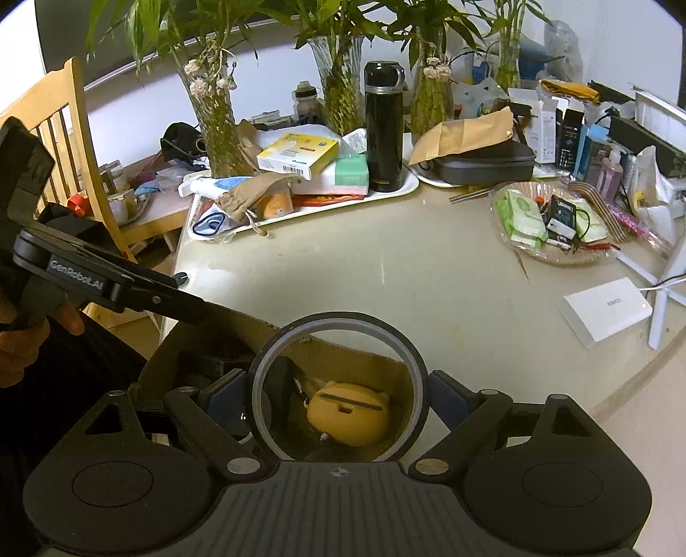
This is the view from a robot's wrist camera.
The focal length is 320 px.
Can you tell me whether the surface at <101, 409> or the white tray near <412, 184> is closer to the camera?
the surface at <101, 409>
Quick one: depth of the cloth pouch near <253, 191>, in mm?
477 mm
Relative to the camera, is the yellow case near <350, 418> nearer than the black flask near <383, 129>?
yes
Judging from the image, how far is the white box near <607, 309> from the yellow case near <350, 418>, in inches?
14.1 in
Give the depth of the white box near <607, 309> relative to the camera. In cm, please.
31.3 cm
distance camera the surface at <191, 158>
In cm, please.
77.1 cm
